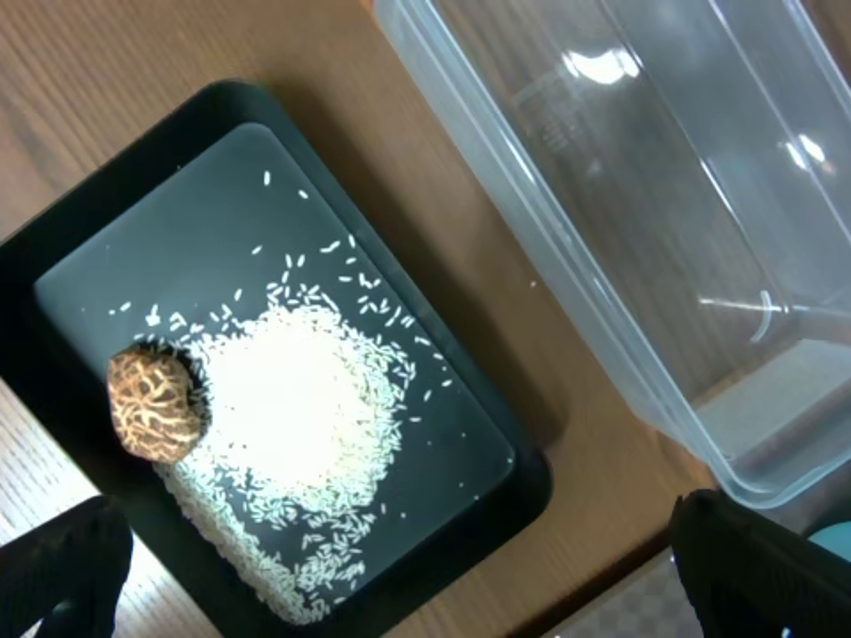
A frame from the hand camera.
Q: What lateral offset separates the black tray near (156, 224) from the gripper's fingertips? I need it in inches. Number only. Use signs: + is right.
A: -5.3
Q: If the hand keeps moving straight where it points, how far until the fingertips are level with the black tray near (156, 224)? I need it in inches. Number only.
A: 9.2
